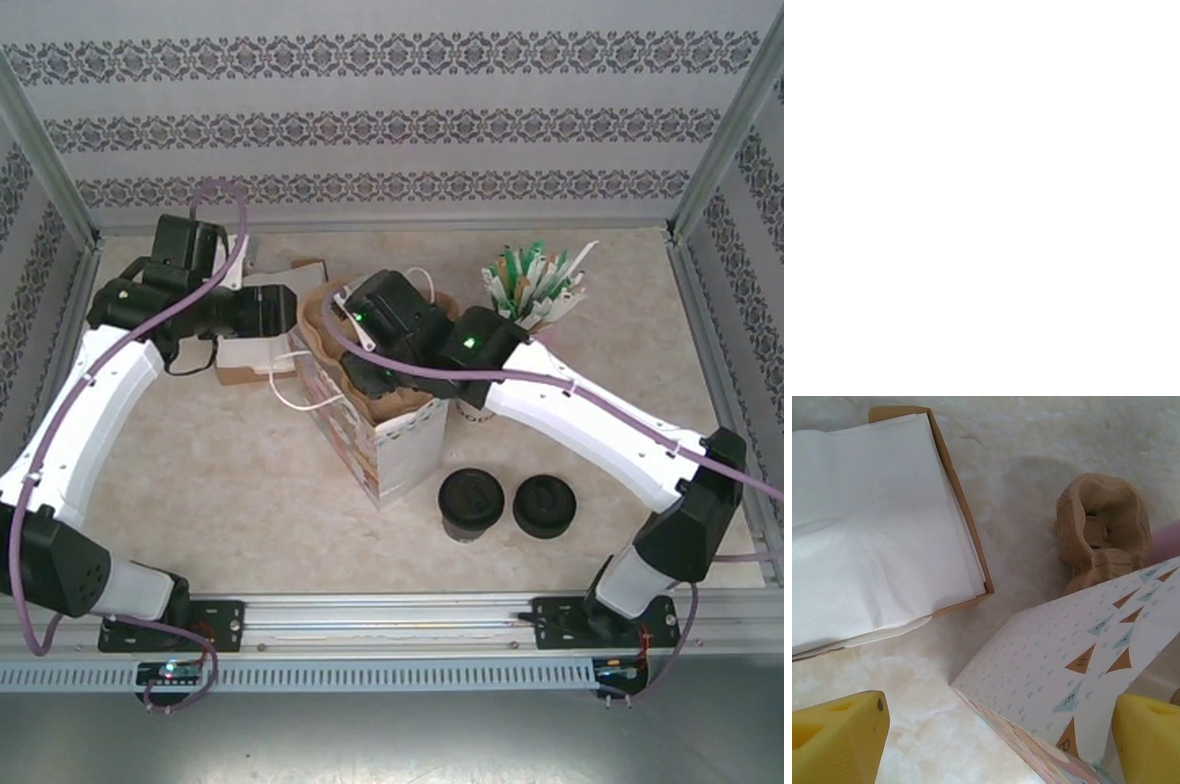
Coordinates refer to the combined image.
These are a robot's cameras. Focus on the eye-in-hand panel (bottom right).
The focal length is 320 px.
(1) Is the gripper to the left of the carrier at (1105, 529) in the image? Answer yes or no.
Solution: Yes
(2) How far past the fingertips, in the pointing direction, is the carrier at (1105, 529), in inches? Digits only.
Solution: 13
